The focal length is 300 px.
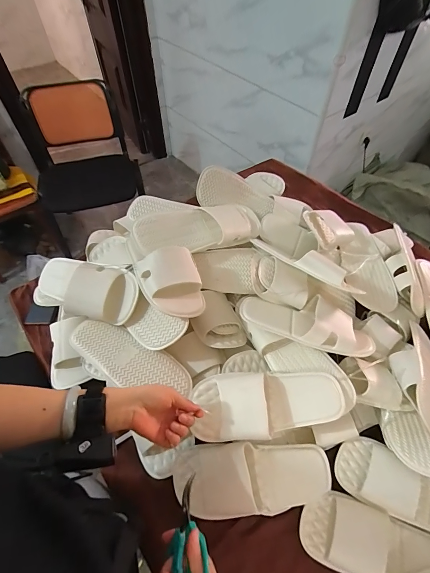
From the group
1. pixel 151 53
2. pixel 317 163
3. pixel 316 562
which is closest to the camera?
pixel 316 562

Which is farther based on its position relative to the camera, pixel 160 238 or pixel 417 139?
pixel 417 139

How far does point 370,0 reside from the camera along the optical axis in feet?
3.296

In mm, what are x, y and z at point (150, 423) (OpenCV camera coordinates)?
(-92, 196, 431)

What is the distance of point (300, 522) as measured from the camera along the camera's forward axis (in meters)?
0.505

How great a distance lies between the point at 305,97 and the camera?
4.306 feet

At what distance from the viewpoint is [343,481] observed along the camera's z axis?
0.530 metres

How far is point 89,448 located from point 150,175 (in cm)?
226.8

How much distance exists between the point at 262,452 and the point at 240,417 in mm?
100

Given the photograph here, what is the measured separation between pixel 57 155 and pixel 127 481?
104.07 inches

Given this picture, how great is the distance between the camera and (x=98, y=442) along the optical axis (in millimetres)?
383

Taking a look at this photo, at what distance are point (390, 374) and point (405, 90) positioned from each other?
1640mm

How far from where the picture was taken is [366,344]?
0.591 meters

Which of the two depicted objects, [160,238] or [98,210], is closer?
[160,238]

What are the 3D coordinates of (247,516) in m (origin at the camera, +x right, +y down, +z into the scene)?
(0.056, 0.394, 0.514)

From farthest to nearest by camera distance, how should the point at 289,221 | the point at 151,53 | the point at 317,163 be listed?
the point at 151,53 → the point at 317,163 → the point at 289,221

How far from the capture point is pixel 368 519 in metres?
0.489

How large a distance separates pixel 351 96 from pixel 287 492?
4.909 ft

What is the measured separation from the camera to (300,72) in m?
1.257

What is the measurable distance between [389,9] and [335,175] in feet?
2.367

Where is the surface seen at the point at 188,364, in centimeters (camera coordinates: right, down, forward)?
(-5.3, 15.6, 60.0)

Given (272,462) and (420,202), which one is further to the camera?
(420,202)

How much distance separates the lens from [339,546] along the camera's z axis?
47.0 cm
